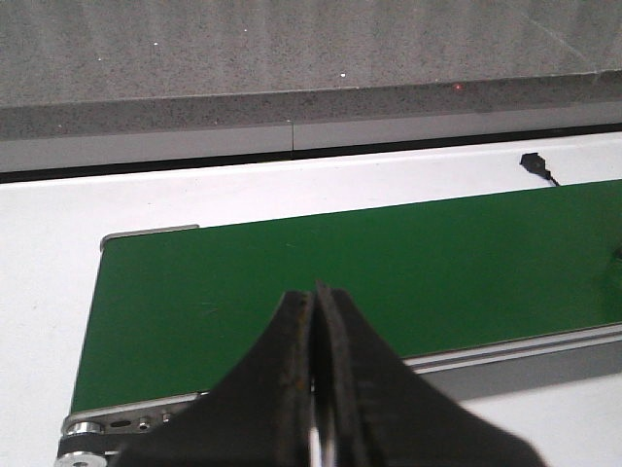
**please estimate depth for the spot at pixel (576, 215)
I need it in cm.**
Roughly 42.1 centimeters.

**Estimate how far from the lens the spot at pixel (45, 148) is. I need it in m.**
That's 0.547 meters.

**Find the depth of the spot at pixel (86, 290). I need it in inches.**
The spot at pixel (86, 290) sits about 17.4 inches away.

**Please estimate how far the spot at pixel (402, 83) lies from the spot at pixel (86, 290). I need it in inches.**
Roughly 15.7 inches in a straight line.

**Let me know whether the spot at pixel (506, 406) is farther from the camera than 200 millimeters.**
yes

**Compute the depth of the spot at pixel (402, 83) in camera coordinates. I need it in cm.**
Approximately 55.4 centimeters.

